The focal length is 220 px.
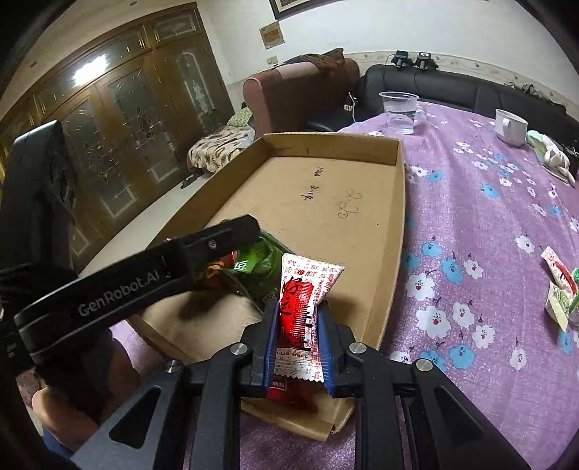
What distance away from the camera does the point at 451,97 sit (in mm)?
845

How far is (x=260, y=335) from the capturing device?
0.292 ft

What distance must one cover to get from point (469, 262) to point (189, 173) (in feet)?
10.291

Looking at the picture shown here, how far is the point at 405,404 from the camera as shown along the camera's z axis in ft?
0.186

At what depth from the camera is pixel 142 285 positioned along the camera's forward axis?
5.9 cm

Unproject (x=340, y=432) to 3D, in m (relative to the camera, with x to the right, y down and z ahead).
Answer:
(0.024, 0.098, 0.088)

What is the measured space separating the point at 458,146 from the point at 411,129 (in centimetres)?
9.8

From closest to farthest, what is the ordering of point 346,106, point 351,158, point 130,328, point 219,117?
point 130,328
point 351,158
point 346,106
point 219,117

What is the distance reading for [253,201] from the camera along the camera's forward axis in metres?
0.253

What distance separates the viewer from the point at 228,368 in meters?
0.066

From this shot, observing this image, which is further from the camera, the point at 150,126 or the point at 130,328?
the point at 150,126

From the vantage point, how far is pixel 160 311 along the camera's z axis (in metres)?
0.174

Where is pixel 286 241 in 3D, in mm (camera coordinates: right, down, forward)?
(-8, -6, 197)

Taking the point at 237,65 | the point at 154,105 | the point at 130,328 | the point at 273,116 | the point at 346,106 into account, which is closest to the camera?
the point at 130,328

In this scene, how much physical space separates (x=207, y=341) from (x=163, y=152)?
9.842 feet

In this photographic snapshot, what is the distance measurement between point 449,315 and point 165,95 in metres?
3.202

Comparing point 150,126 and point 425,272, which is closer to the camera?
point 425,272

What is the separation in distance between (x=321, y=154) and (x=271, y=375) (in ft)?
0.950

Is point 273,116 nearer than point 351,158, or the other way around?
point 351,158

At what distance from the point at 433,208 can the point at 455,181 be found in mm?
67

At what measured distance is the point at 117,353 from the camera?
0.089 m

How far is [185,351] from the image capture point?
0.470ft

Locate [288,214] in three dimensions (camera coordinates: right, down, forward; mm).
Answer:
(-6, -34, 222)
